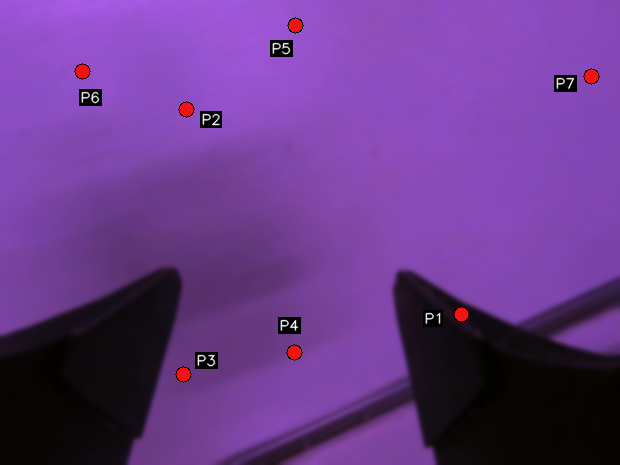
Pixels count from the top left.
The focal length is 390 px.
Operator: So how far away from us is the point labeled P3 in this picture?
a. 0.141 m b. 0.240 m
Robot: b. 0.240 m
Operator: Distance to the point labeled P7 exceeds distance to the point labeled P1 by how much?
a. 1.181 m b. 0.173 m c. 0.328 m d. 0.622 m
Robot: b. 0.173 m
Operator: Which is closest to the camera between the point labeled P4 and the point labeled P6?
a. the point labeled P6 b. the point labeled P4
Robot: a. the point labeled P6
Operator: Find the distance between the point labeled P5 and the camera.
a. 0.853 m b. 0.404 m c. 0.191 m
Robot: c. 0.191 m
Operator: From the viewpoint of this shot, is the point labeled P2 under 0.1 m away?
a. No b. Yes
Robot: a. No
